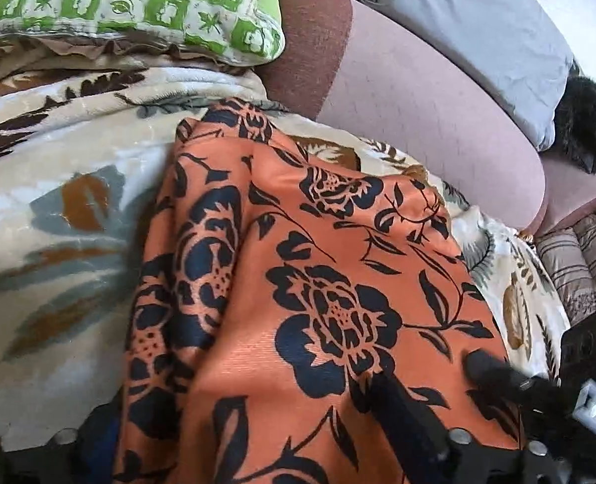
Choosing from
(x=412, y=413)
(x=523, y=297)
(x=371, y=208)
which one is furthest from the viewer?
(x=523, y=297)

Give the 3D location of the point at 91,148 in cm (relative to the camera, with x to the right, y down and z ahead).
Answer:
(-14.4, -7.5, 17.7)

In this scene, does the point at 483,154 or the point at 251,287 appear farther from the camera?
the point at 483,154

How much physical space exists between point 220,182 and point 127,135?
0.439 feet

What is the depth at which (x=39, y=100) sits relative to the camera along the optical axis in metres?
0.16

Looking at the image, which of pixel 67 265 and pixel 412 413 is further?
pixel 67 265

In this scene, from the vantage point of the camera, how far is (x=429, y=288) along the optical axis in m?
0.17

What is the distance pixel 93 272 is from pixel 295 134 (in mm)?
258

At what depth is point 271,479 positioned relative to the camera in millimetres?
59

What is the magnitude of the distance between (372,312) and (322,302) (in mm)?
34

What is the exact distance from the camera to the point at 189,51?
26.5cm

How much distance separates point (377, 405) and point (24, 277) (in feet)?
0.56

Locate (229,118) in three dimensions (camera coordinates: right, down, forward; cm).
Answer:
(-4.0, -7.8, 17.7)

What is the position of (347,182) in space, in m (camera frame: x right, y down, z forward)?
(0.035, -0.042, 0.208)

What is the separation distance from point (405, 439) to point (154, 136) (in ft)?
0.80

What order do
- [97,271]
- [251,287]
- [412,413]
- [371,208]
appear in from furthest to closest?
[371,208], [97,271], [251,287], [412,413]

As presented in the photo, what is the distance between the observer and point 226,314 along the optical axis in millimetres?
96

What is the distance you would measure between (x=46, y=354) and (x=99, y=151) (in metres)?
0.15

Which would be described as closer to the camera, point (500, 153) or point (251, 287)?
point (251, 287)

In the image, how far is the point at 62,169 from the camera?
6.14 inches

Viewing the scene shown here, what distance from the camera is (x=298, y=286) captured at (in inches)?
4.57

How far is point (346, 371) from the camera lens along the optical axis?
0.10 meters

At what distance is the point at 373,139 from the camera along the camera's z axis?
455 mm
